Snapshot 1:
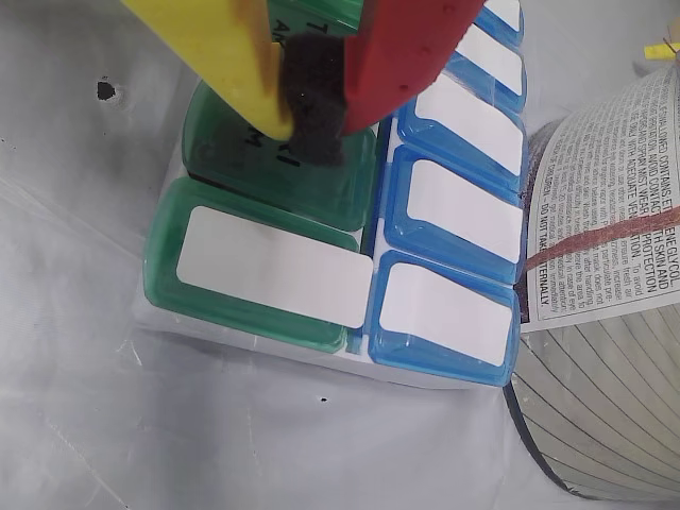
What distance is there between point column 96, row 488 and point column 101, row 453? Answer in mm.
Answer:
16 mm
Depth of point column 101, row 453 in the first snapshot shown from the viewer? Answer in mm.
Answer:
120 mm
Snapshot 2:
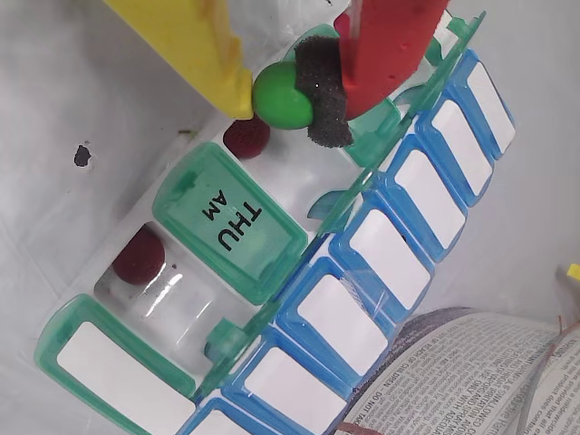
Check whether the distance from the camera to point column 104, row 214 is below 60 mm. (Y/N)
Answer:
N
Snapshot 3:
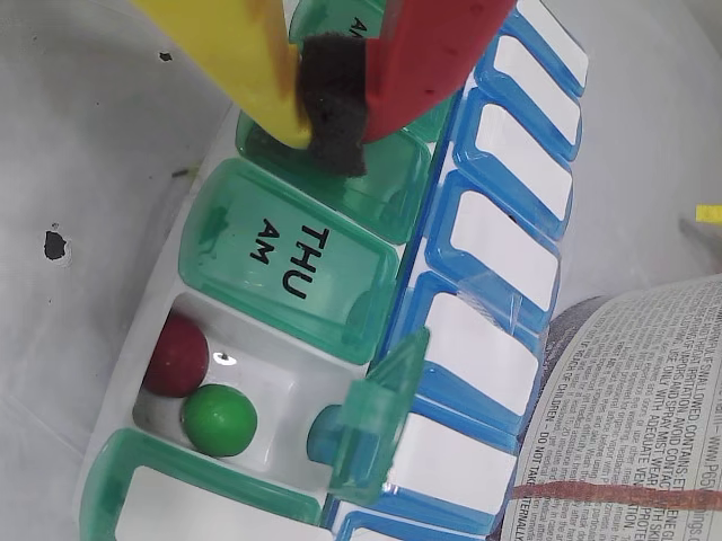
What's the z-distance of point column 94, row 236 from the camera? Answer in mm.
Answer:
135 mm
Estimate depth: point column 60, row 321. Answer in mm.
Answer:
129 mm
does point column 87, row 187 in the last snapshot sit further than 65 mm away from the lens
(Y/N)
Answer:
Y
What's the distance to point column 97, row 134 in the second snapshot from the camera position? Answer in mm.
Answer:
130 mm
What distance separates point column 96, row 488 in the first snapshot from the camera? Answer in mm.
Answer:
118 mm
